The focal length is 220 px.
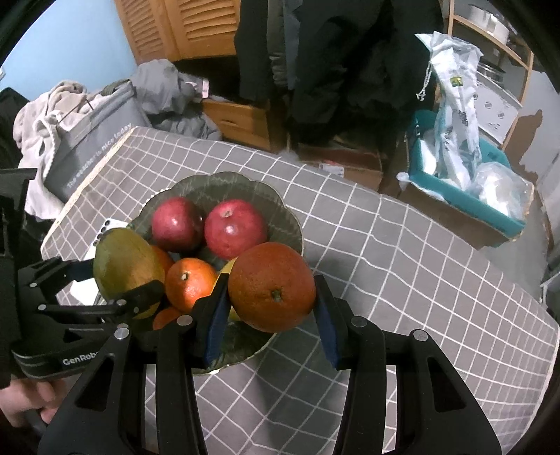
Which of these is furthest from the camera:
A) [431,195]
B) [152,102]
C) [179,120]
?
[179,120]

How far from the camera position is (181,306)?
0.196 metres

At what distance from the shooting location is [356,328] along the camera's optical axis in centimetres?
6.8

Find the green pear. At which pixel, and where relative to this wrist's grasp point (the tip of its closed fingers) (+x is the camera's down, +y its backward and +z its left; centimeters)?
(126, 268), offset (-0.5, -0.7, 11.1)

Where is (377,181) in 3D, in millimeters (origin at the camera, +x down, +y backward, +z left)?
(-135, -575, -317)

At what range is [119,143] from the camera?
16.02 inches

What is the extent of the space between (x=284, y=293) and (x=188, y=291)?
0.144 meters

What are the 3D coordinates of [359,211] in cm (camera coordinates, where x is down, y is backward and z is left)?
(-1.9, -25.5, -11.1)

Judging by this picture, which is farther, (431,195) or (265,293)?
(431,195)

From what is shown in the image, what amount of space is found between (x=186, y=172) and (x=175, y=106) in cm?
47.7

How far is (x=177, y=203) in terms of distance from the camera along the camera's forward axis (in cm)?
23.9

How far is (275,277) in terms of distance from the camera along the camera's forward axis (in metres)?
0.089

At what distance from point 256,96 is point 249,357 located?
0.570 meters

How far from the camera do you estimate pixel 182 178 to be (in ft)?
1.123

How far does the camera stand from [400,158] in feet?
1.442

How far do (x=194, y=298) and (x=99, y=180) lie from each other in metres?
0.390

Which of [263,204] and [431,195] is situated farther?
[431,195]

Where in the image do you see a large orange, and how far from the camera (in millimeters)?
[271,287], 86 millimeters

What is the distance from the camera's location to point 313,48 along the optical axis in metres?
0.305
